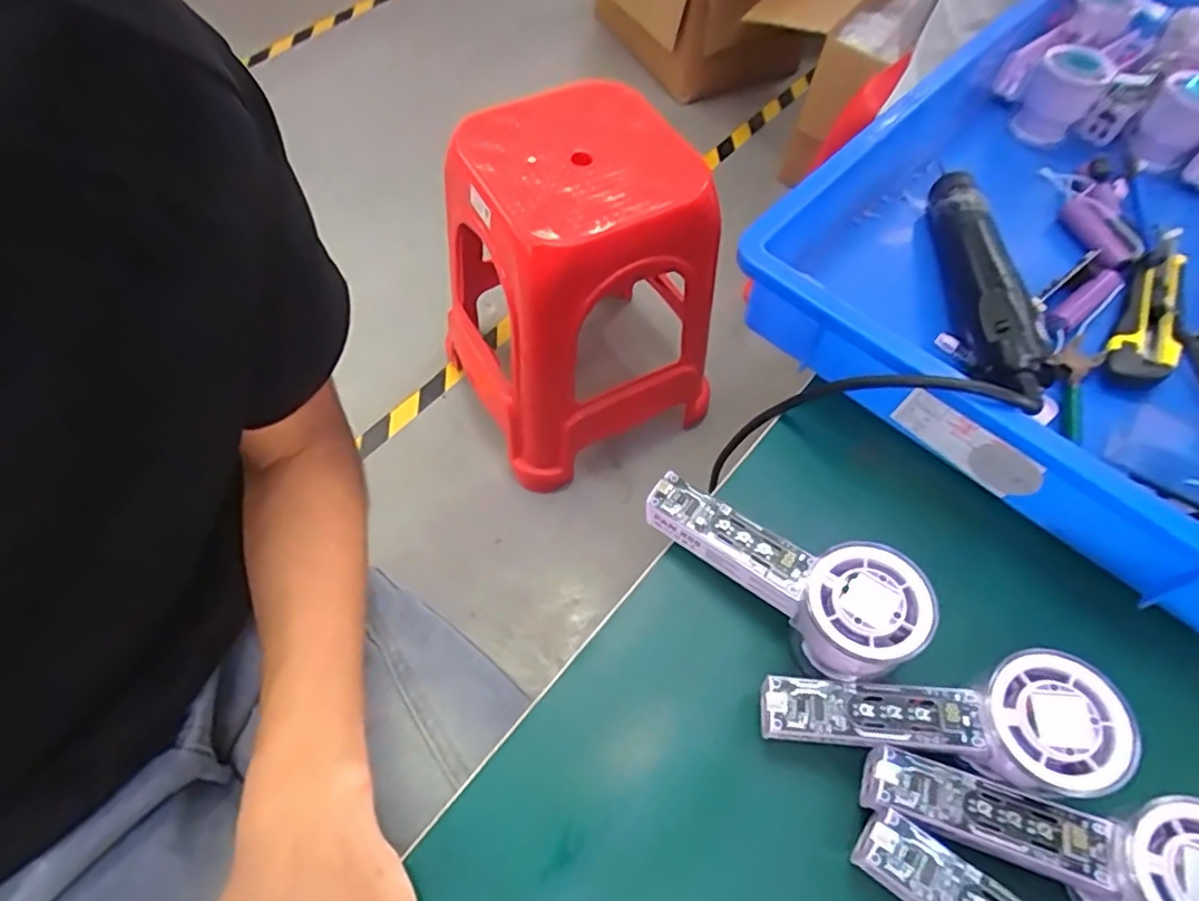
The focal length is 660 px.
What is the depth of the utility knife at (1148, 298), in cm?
44.1
